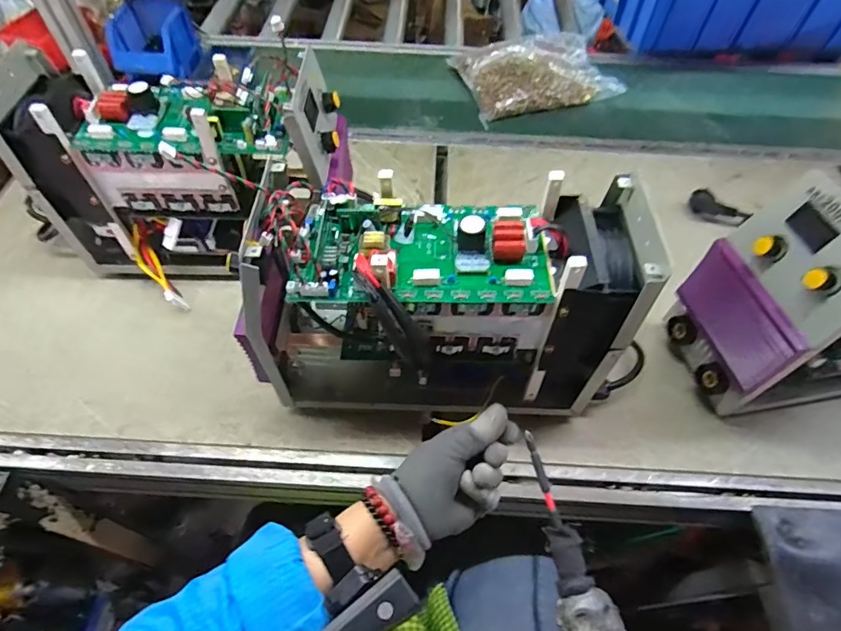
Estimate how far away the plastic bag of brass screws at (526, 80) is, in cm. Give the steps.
Edges: (478, 118), (625, 84)
Real size ≈ 30.0 cm
Size in pixels = sqrt((625 - 478)^2 + (118 - 84)^2) = 151 px
Focal length ≈ 450 px
Distance = focal length * real size / size in pixels = 450 * 30.0 / 151 = 89.4 cm
